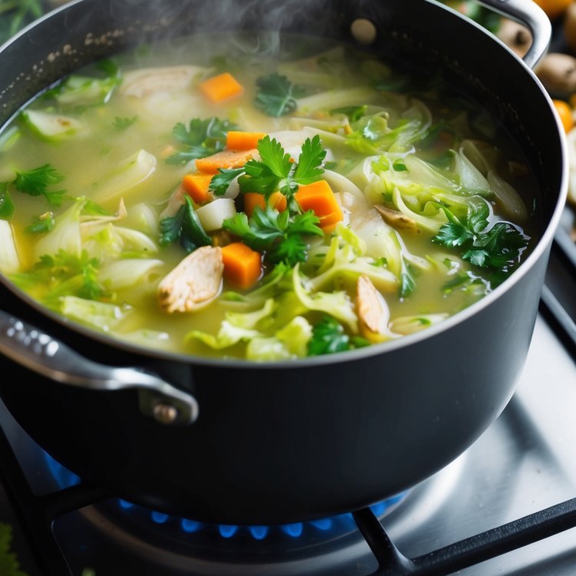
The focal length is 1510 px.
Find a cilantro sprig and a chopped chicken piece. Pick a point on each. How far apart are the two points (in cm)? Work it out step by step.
Cilantro sprig: at (276, 169), depth ≈ 64.1 cm
Chopped chicken piece: at (159, 79), depth ≈ 74.4 cm
Offset across the image ≈ 7.0 cm
Depth offset = 74.4 - 64.1 = 10.3 cm
Straight-line distance = √(offset across the image² + depth offset²) = √(7.0² + 10.3²) = 12.5 cm
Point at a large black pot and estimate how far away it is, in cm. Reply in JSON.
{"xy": [269, 403], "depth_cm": 52.9}
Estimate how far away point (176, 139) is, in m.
0.71
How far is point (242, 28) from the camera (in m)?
0.78
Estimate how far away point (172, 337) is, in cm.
60.2
